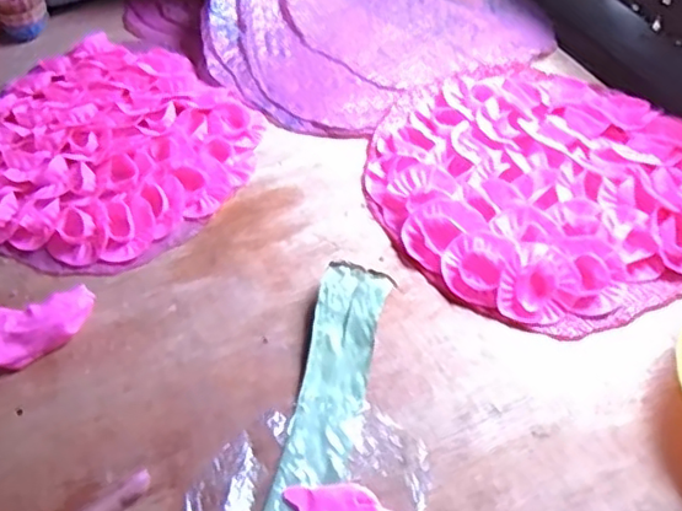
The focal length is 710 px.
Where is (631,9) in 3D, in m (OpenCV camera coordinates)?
(0.373, -0.325, 1.010)

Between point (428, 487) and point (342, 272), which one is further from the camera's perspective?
point (342, 272)

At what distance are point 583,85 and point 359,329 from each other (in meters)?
0.406

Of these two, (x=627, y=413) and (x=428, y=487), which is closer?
(x=428, y=487)

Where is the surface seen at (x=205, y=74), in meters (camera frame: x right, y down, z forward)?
(-0.160, -0.212, 0.815)

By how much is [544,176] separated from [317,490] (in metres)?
0.384

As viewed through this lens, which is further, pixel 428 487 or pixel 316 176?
pixel 316 176

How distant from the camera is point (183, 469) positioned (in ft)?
1.761

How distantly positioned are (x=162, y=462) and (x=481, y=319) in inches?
11.79

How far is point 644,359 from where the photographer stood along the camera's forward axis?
634 millimetres

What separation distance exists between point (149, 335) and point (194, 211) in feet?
0.469

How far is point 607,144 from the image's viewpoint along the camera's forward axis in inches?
29.99

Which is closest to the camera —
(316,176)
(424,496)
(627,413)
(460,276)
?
(424,496)

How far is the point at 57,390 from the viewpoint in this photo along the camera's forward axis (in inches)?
22.40

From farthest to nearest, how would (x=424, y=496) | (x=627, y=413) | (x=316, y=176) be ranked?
(x=316, y=176) > (x=627, y=413) > (x=424, y=496)

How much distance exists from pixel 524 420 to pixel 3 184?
53.2cm

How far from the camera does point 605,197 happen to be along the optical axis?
2.338ft

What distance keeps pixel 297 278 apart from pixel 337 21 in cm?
39.5

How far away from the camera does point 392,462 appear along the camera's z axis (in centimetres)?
55.8

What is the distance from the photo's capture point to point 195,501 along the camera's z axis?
0.520 m

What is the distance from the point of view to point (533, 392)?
1.992ft

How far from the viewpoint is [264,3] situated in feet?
2.903

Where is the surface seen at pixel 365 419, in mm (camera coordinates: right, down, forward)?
(17, 131, 576)
